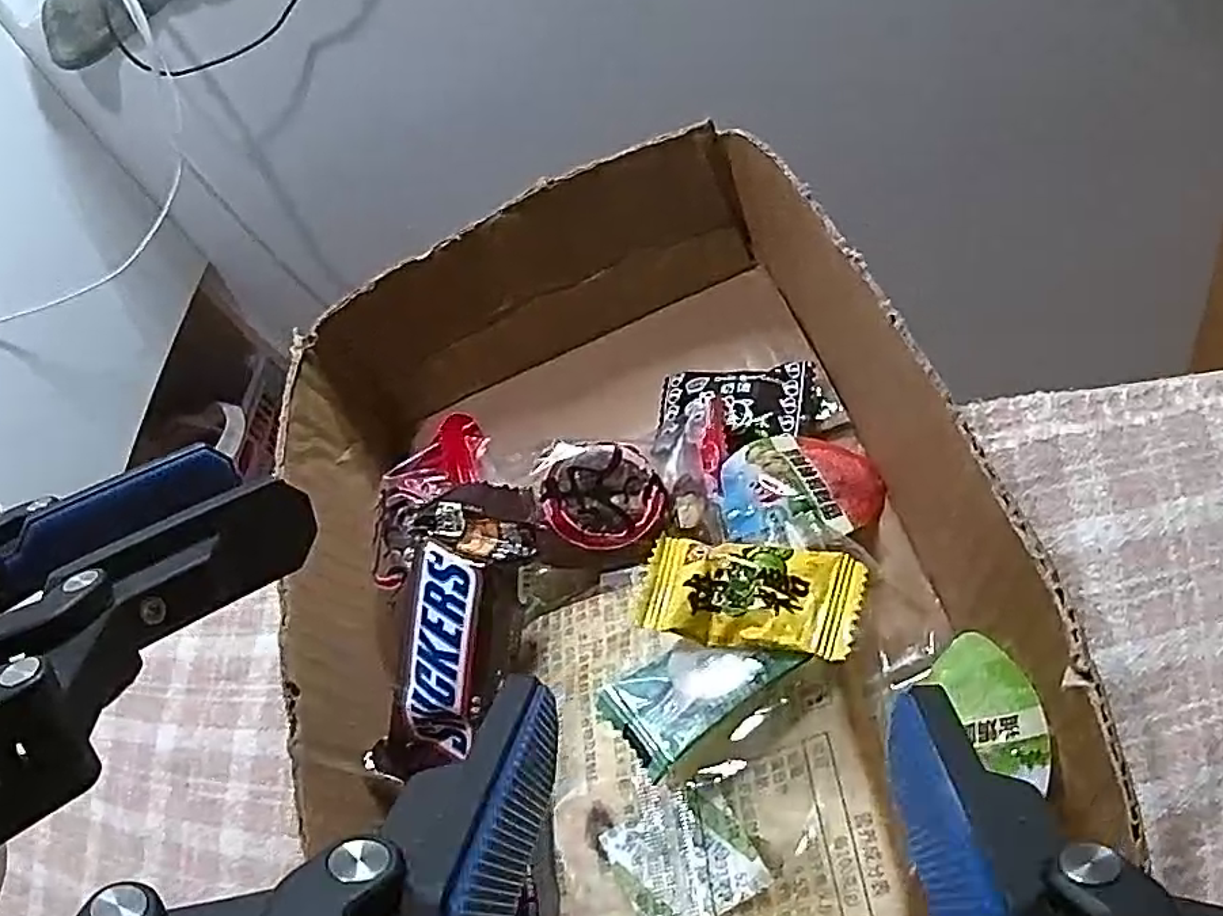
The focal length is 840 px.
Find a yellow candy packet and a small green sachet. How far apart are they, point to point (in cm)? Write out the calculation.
Yellow candy packet: at (755, 595), depth ≈ 17.4 cm
Small green sachet: at (697, 694), depth ≈ 17.1 cm
Offset across the image ≈ 2.4 cm
Depth offset = 17.4 - 17.1 = 0.3 cm
Total distance = sqrt(offset across the image^2 + depth offset^2) = sqrt(2.4^2 + 0.3^2) = 2.4 cm
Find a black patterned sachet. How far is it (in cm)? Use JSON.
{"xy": [743, 396], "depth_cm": 25.0}
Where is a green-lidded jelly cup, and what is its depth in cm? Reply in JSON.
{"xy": [992, 721], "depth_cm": 17.1}
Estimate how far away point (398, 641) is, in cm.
24.5
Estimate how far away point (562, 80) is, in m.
0.563
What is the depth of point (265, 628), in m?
0.284
